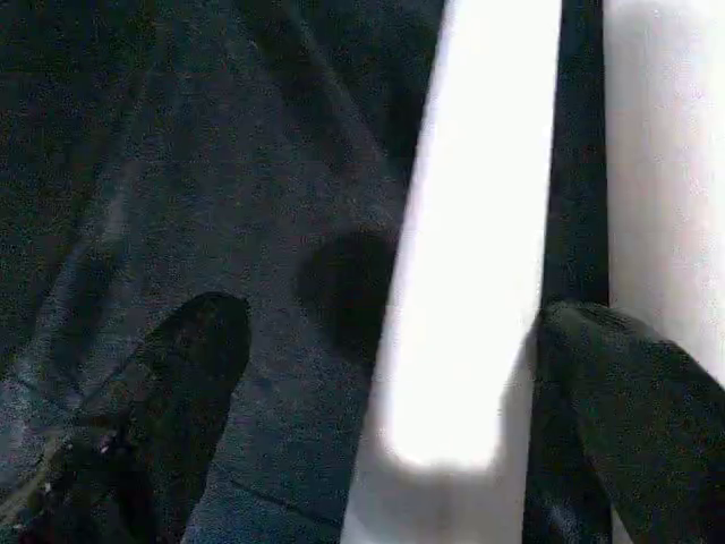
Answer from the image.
Q1. Is pixel (79, 202) nearer than 4 in to the camera or not? True or false?
A1. false

Q2. How far off is pixel (96, 207) from pixel (124, 274), in inches? Roughly is fine. Answer in a sentence.
A2. I get 1 in.

Q3. Find the depth of pixel (99, 316). [inches] Roughly is fine. Tell me briefly.
A3. Close to 5 in.

Q4. What is the distance between the camera and pixel (96, 207), in inches? Roughly is fine. Tell me briefly.
A4. 6 in from the camera.

Q5. Say the depth of pixel (121, 286). [inches] Roughly is fine. Answer in a sentence.
A5. I'd say 6 in.

Q6. how far away is pixel (124, 274) from the camera in this shot
[inches] Roughly is fine. Answer in a sentence.
A6. It's 6 in away.

